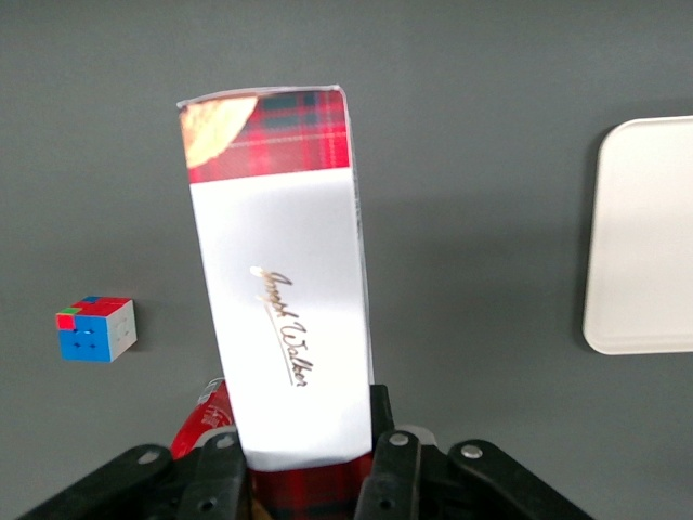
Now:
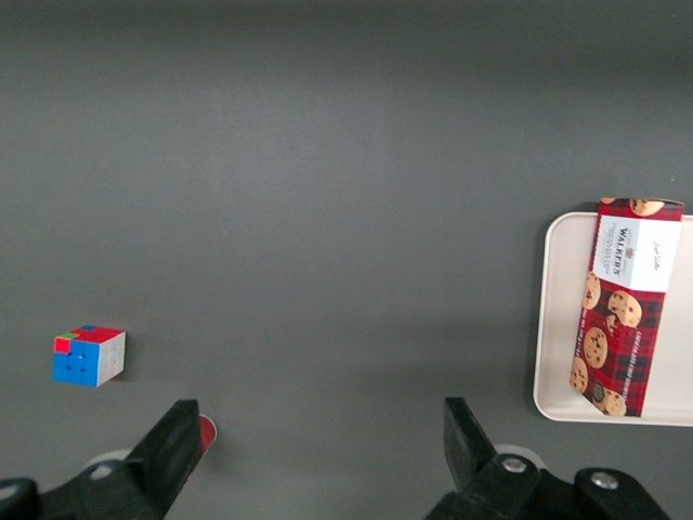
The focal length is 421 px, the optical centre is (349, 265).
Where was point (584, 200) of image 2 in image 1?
[644, 106]
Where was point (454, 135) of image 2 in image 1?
[488, 35]
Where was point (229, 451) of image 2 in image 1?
hidden
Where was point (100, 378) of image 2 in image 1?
[113, 353]
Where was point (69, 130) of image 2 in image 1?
[23, 70]
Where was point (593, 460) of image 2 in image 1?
[646, 389]
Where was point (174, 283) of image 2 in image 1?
[178, 242]
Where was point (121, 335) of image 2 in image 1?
[128, 304]
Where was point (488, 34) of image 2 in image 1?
out of view
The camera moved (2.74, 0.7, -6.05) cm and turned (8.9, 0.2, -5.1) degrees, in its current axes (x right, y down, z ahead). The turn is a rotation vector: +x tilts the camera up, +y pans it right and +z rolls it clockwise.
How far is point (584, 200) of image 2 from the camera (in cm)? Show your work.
Same point in image 1: (644, 106)
Lens distortion: small
Without the rotation = (644, 106) rotated by (-8.9, -0.2, 5.1) degrees = (640, 202)
Shift in x = 640 - 584 = 56 px
Pixels from centre = 640 - 349 = 291 px
Depth = (focal length × move right - pixels from centre × move ahead) / shift = (421 × 2.74 - 291 × (-6.05)) / 56 = (1153.54 - (-1760.55)) / 56 = 2914.09 / 56 = 52.0 cm
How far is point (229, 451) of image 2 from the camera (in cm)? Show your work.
Same point in image 1: hidden, so can't triangulate
Depth by eye ≈ 55.2 cm
